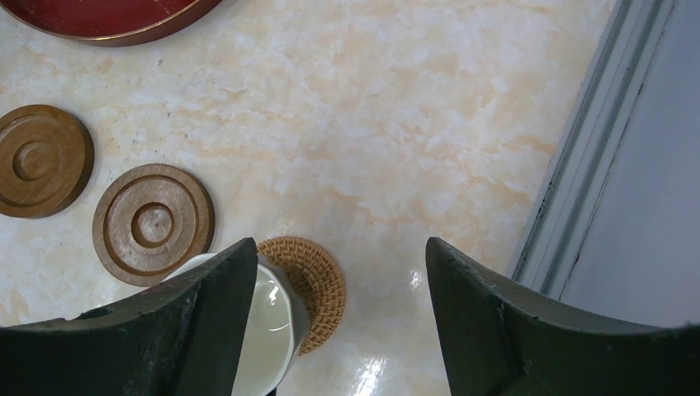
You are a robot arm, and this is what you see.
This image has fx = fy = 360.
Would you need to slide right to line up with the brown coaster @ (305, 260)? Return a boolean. false
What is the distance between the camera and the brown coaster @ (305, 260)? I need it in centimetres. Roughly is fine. The depth is 31 centimeters.
